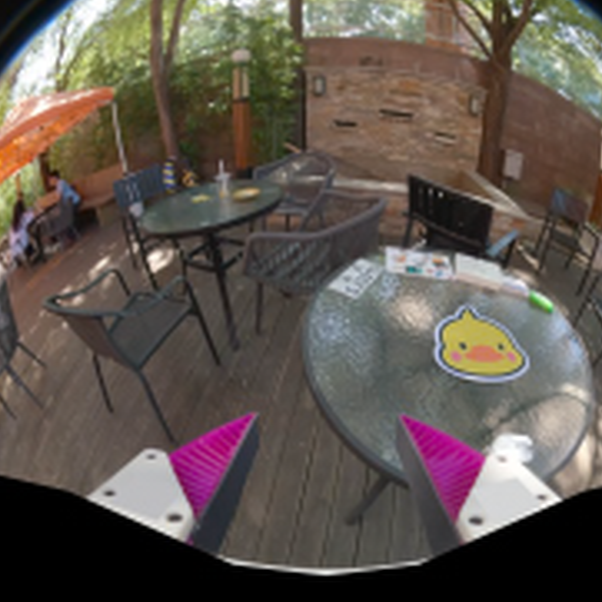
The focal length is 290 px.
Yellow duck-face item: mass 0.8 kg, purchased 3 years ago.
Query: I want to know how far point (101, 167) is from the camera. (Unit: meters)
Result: 4.03 metres
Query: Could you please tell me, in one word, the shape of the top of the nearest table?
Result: Round
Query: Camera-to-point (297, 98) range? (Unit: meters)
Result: 3.36 metres
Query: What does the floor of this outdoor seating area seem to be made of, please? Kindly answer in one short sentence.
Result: It seems to be made of wooden planks.
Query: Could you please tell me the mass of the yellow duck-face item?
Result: 0.8 kg
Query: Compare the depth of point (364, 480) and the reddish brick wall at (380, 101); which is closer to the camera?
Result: point (364, 480)
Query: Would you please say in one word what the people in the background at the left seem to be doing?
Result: Sitting
